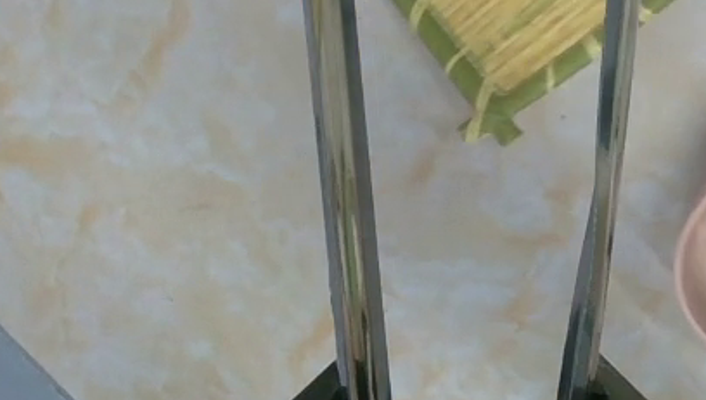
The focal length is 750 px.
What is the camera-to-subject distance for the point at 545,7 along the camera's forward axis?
270 millimetres

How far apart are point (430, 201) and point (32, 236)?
0.724 ft

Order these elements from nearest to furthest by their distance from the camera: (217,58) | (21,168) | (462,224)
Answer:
(462,224) → (217,58) → (21,168)

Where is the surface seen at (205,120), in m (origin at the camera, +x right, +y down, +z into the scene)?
(-0.065, -0.035, 0.356)

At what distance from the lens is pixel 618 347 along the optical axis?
297 millimetres

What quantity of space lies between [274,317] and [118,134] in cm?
11.3

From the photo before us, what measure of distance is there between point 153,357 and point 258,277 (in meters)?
0.084

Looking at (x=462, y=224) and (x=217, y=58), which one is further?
(x=217, y=58)

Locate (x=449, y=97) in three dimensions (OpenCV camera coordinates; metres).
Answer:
(0.040, -0.041, 0.305)

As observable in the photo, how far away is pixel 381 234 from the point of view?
33.2 centimetres

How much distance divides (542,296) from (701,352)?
0.226ft

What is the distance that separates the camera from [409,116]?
1.030 feet

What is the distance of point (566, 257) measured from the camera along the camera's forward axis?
0.978 ft

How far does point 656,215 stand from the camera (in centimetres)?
27.9

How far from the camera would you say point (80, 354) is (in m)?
0.422

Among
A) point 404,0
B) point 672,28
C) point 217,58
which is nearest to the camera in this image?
point 672,28

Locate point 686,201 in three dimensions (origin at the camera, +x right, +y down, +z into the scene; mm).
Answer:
(128, 0, 273)

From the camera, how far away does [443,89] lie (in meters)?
0.305

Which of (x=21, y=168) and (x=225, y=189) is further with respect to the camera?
(x=21, y=168)

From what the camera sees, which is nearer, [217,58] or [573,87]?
[573,87]

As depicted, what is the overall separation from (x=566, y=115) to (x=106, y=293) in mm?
253

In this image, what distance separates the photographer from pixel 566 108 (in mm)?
286

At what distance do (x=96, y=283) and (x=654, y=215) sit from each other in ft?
0.921
